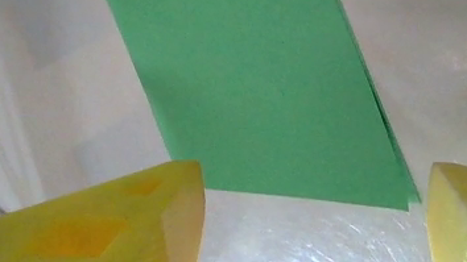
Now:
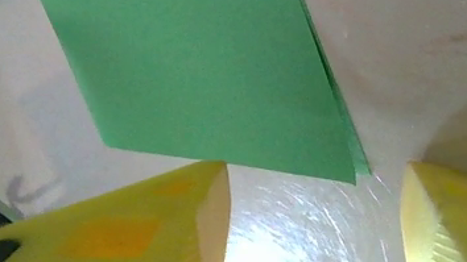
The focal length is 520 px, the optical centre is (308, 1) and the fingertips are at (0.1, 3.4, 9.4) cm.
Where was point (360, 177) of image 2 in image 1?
[412, 205]
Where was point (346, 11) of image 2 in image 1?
[397, 65]
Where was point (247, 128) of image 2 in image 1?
[307, 164]
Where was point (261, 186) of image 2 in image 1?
[322, 218]
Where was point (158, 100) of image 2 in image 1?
[231, 143]
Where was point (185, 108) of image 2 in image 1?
[255, 150]
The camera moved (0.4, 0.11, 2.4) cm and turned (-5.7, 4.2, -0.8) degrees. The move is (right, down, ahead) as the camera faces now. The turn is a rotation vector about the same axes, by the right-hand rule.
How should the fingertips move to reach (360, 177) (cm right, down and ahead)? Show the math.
In image 1: (412, 205)
Lens distortion: small
Corrected for the turn = (412, 205) rotated by (5.7, -4.2, 0.8) degrees = (368, 147)
Parallax in y = 147 - 177 = -30 px
Pixels from centre = 147 - 1 = 146 px
Depth = (focal length * move down - pixels from centre * move ahead) / parallax = (520 * 0.11 - 146 * 2.4) / (-30) = (57.2 - 350.4) / (-30) = -293.2 / (-30) = 9.8 cm
Right of the camera = (x - centre x) * depth / focal length = (360 - 308) * 9.8 / 520 = 1.0 cm
Down from the camera = (y - centre y) * depth / focal length = (177 - 1) * 9.8 / 520 = 3.3 cm
From the fingertips = (right, down, depth) - fingertips = (1.0, 3.3, 9.8) - (0.1, 3.4, 9.4) = (0.9, -0.1, 0.4) cm
If I closed now, would that point be between the fingertips? yes
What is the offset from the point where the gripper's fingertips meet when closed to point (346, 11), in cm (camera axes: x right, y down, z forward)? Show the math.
In image 1: (397, 65)
Lens distortion: small
Corrected for the turn = (397, 65) rotated by (5.7, -4.2, 0.8) degrees = (357, 14)
Parallax in x = 357 - 346 = 11 px
Pixels from centre = 357 - 308 = 49 px
Depth = (focal length * move right - pixels from centre * move ahead) / parallax = (520 * 0.4 - 49 * 2.4) / 11 = (208 - 117.6) / 11 = 90.4 / 11 = 8.2 cm
Right of the camera = (x - centre x) * depth / focal length = (346 - 308) * 8.2 / 520 = 0.6 cm
Down from the camera = (y - centre y) * depth / focal length = (11 - 1) * 8.2 / 520 = 0.2 cm
From the fingertips = (right, down, depth) - fingertips = (0.6, 0.2, 8.2) - (0.1, 3.4, 9.4) = (0.5, -3.2, -1.2) cm
If I closed now, would that point be between the fingertips? no
